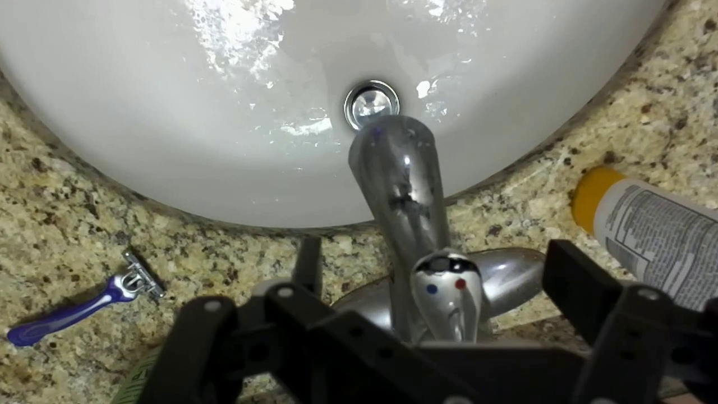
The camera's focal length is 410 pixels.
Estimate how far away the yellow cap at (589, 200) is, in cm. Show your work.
Actual size ≈ 3.9 cm
Edges: (577, 224), (608, 167)
Size in the image = √((608 - 577)² + (224 - 167)²) = 65 px
Depth = focal length × actual size / size in the image = 410 × 3.9 / 65 = 24.6 cm
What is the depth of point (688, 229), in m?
0.18
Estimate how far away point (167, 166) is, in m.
0.27
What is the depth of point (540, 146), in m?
0.26
